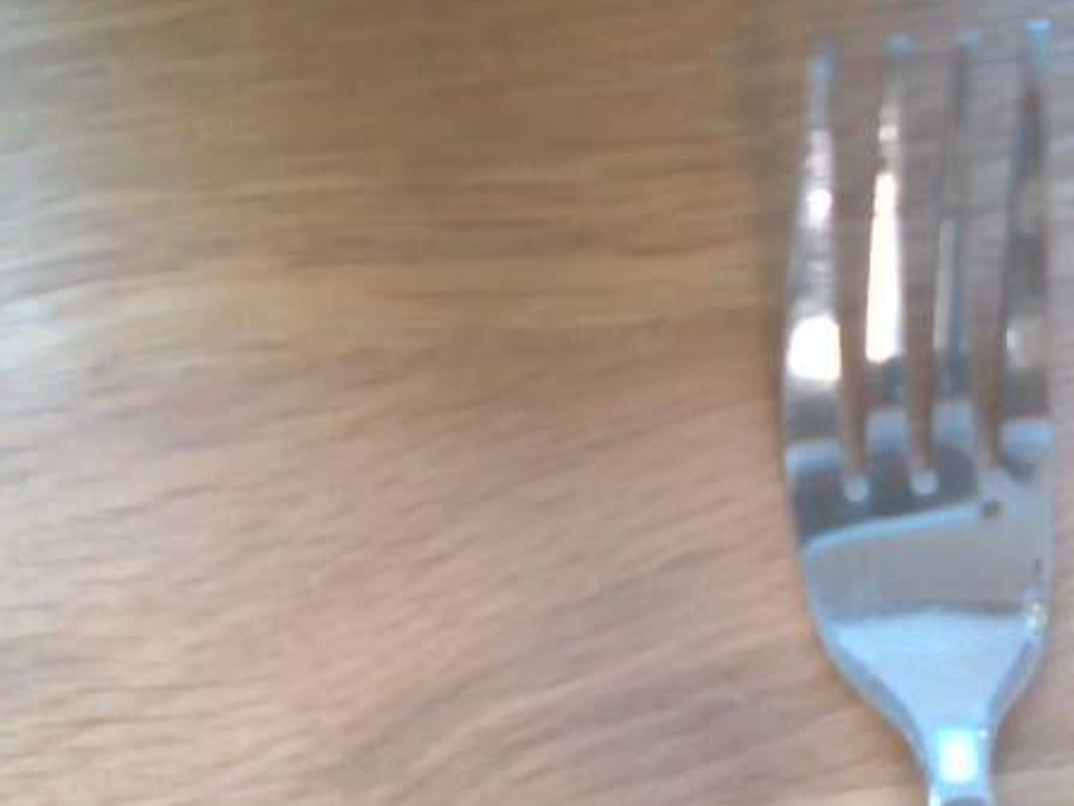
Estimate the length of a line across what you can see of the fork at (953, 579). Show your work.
Real size ~ 2.3 cm
Edges: (805, 582), (1049, 578)
Size in the image = sqrt((1049 - 805)**2 + (582 - 578)**2) = 244 px
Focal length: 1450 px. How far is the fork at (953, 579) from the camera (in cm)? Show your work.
Distance = focal length * real size / size in the image = 1450 * 2.3 / 244 = 13.7 cm
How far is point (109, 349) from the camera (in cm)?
14.0
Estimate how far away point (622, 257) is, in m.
0.142
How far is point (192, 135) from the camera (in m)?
0.141
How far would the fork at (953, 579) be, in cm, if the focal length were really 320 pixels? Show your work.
Distance = focal length * real size / size in the image = 320 * 2.3 / 244 = 3.0 cm
